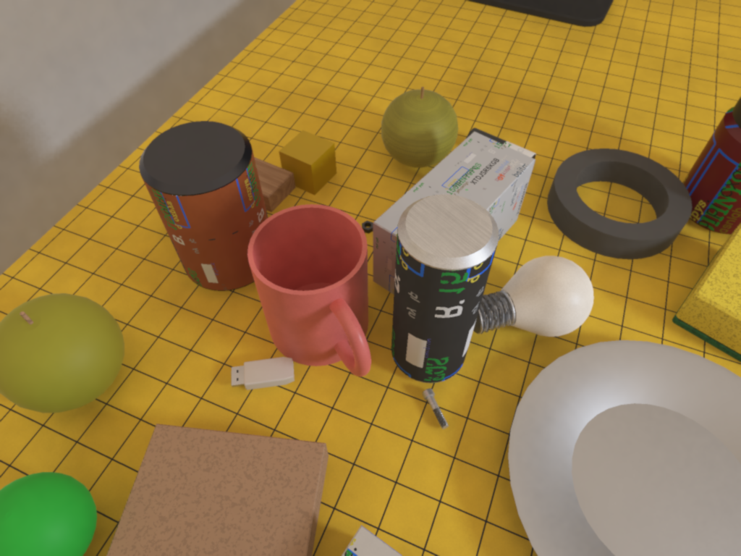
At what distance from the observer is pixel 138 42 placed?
0.645 metres

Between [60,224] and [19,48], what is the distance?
198 millimetres

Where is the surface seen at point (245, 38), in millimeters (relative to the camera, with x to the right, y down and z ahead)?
(-201, -385, 845)

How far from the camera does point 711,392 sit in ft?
1.135

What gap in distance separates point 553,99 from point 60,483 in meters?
0.553

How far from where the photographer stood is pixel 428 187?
15.13 inches

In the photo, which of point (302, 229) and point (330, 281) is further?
point (330, 281)

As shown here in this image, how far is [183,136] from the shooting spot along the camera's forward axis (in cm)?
35.6

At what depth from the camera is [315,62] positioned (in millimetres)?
614

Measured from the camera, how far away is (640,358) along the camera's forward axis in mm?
359

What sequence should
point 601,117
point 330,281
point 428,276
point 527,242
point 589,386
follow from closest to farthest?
1. point 428,276
2. point 589,386
3. point 330,281
4. point 527,242
5. point 601,117

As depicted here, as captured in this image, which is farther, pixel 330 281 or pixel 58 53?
pixel 58 53

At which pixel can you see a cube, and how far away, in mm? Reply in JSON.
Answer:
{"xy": [309, 161], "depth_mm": 454}

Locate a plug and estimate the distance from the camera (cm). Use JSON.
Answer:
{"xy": [263, 373], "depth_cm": 36.0}

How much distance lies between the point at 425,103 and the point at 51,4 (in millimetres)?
397

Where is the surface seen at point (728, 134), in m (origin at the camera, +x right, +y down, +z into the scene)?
(0.271, -0.109, 0.397)

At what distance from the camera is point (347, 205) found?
47.0cm

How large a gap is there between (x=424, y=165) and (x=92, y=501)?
1.175 ft

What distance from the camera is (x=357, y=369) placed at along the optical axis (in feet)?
1.053
